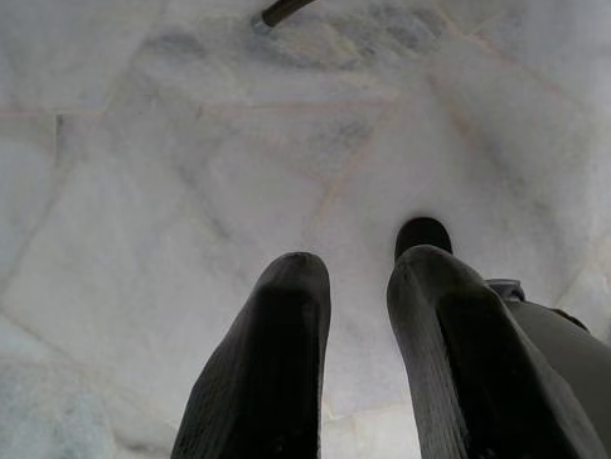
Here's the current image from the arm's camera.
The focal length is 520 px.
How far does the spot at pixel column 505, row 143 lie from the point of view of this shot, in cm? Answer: 63.3 cm
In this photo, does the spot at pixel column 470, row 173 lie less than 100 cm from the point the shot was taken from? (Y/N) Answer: Y
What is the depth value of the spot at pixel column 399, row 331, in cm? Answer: 9.9 cm
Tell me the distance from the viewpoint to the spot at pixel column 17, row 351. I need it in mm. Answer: 711 mm
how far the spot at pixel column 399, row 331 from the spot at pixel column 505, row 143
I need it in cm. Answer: 59.6 cm
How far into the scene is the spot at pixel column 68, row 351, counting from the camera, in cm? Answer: 70.3 cm
